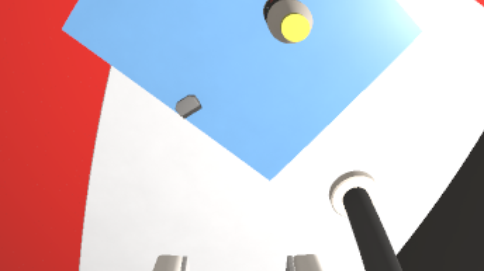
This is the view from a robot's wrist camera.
- how far to the bottle at x=290, y=21 from gripper tips in each direction
Use mm. Format: JSON Count right and down and forward as positive.
- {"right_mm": 55, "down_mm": -42, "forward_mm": 292}
- how far to point x=239, y=9 from gripper tips in each direction
Use mm. Format: JSON Count right and down and forward as positive.
- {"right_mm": 4, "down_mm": -42, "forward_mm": 441}
